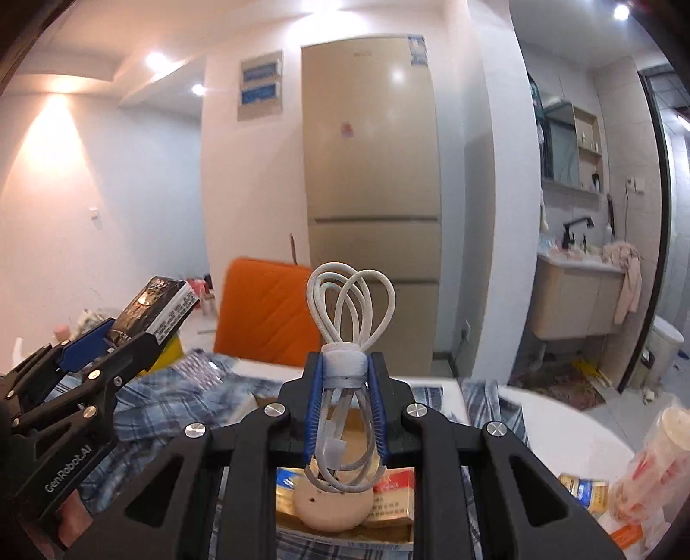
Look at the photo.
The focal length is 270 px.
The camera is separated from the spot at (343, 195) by 1.0 meters.
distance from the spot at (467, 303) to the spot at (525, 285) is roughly 0.4 meters
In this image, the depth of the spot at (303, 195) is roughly 1.5 meters.
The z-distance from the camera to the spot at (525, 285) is 1.0 meters.
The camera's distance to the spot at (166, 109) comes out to 2.0 meters.
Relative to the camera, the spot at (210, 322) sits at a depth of 2.3 meters.
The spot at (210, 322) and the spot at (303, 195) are 1.6 meters apart.
